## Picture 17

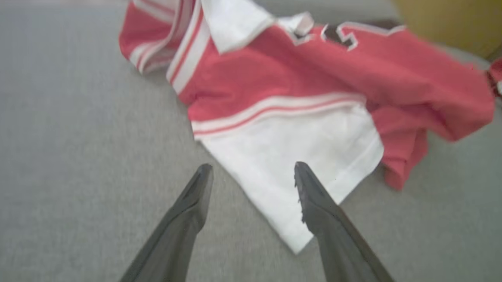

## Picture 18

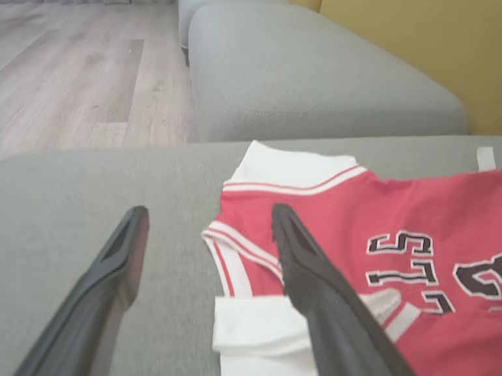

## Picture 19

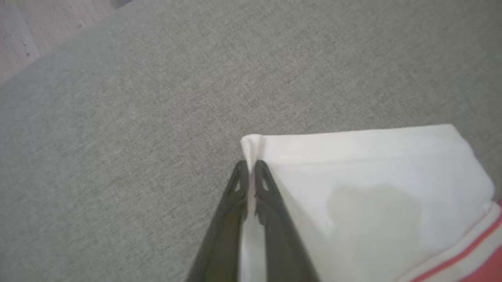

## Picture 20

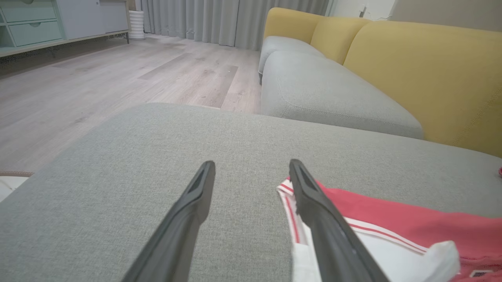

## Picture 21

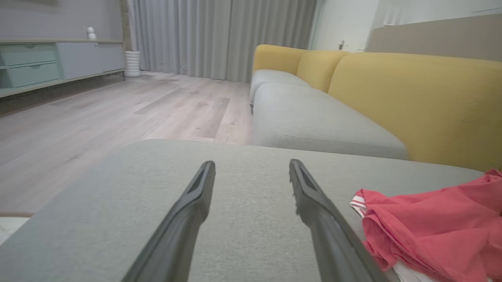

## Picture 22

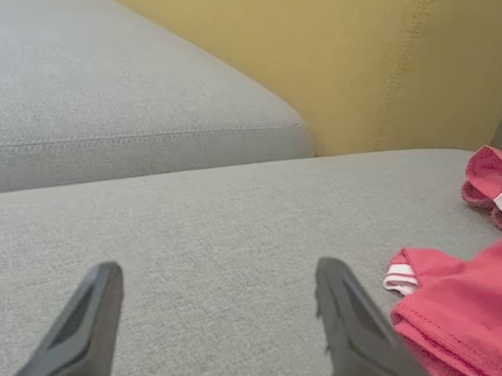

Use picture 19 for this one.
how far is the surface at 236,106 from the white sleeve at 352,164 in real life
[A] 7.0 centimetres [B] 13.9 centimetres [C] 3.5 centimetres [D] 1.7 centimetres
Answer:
[A] 7.0 centimetres
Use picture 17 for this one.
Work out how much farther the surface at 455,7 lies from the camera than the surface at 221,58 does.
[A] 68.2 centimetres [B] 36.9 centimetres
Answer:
[B] 36.9 centimetres
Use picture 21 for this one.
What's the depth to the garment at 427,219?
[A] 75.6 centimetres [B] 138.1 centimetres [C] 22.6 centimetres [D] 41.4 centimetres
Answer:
[C] 22.6 centimetres
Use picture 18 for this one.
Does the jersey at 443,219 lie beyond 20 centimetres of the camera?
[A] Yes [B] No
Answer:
[A] Yes
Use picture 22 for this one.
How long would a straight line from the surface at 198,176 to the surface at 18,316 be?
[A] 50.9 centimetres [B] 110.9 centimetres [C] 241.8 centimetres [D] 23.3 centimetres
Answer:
[D] 23.3 centimetres
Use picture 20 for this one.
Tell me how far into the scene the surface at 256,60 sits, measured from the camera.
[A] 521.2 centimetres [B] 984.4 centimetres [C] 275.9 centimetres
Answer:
[C] 275.9 centimetres
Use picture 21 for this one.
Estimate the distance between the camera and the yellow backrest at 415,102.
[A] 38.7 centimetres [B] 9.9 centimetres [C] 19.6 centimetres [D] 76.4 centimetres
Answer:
[D] 76.4 centimetres
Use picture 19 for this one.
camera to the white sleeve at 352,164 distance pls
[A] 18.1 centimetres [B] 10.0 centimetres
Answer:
[B] 10.0 centimetres
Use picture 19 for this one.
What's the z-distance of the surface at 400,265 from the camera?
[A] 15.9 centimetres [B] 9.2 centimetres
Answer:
[B] 9.2 centimetres
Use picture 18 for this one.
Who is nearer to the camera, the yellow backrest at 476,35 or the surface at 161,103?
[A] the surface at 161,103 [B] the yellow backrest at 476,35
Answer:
[B] the yellow backrest at 476,35
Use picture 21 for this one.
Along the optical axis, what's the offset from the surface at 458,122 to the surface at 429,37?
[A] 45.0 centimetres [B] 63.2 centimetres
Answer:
[A] 45.0 centimetres
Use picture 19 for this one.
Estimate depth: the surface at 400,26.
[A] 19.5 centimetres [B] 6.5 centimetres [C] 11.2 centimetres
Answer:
[C] 11.2 centimetres
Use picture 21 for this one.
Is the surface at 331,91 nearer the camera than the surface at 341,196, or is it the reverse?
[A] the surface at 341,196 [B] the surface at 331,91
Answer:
[A] the surface at 341,196
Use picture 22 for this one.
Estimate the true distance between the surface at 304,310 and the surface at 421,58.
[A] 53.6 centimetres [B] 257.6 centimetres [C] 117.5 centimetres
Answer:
[A] 53.6 centimetres
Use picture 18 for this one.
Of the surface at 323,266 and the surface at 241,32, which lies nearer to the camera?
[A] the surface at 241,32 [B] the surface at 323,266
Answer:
[B] the surface at 323,266
